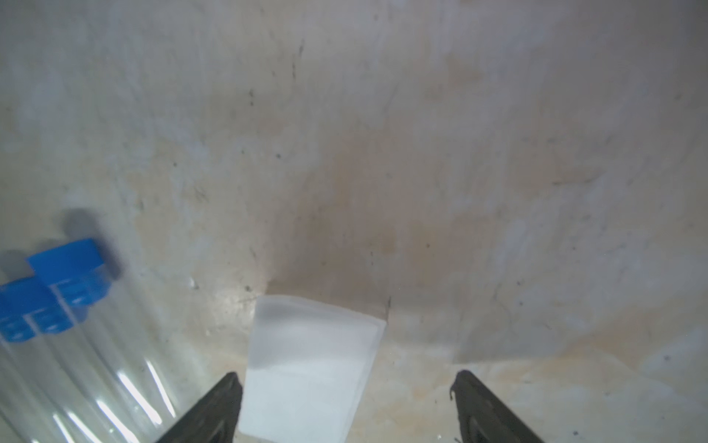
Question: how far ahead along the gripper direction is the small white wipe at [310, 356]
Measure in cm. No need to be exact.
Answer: 1

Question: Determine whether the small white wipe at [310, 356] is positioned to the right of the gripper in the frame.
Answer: No

